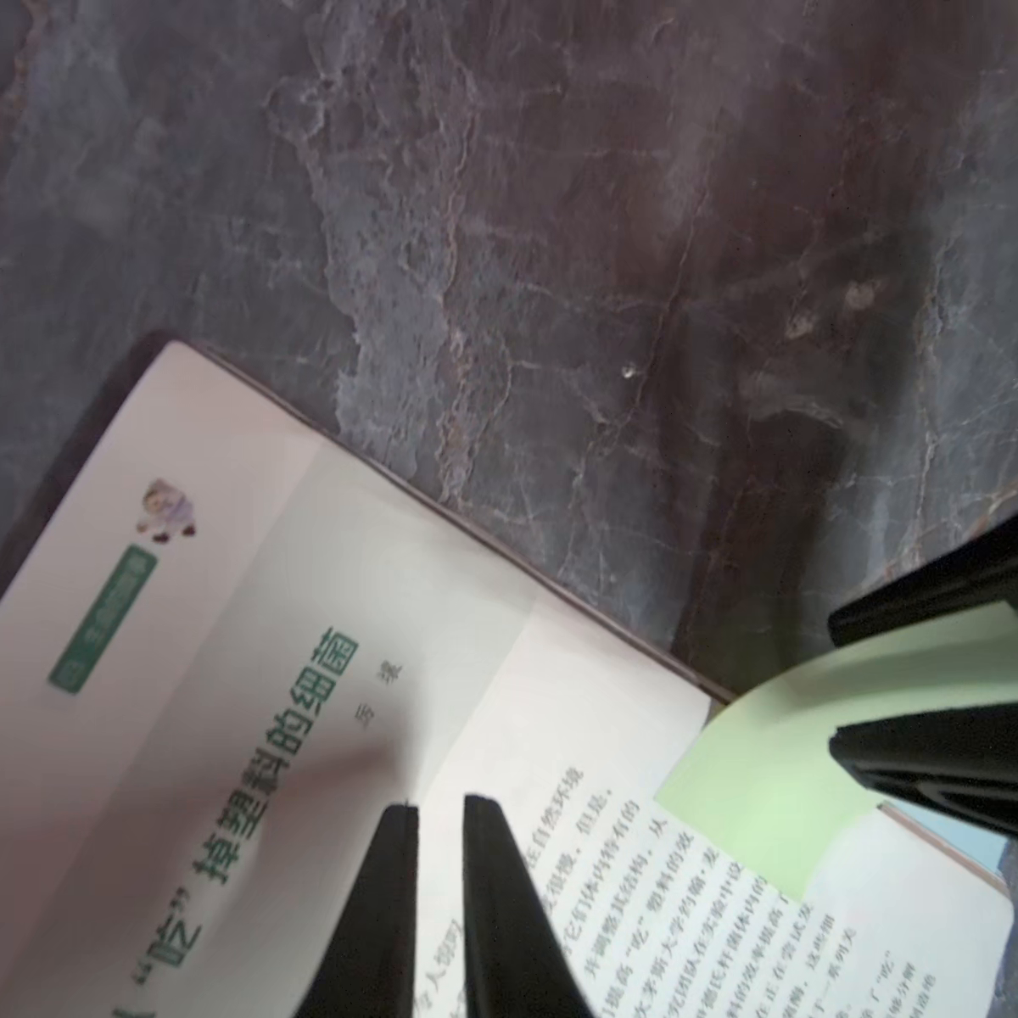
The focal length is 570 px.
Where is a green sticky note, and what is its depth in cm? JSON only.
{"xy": [771, 794], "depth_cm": 13.6}
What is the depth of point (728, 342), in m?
0.133
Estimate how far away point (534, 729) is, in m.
0.123
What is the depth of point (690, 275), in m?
0.129
